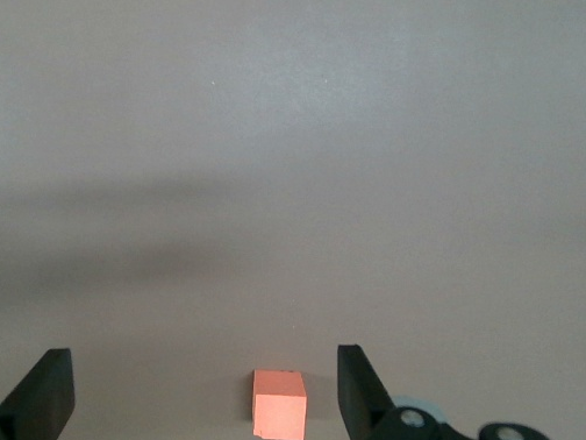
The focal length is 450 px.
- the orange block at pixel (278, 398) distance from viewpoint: 54.2 centimeters
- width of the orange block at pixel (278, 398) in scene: 6.5 centimeters
